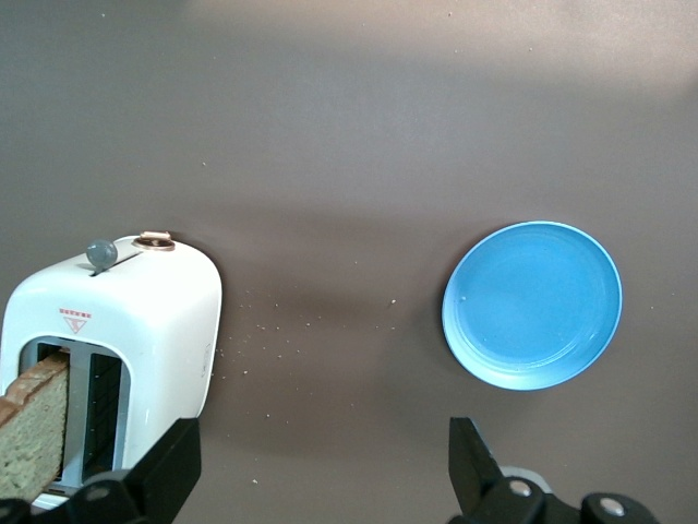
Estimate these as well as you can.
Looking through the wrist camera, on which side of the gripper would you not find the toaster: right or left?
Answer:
right
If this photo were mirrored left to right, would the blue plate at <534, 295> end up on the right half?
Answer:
no
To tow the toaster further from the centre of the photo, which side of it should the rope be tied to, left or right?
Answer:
left
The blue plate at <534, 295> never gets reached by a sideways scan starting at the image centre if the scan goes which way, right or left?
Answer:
left
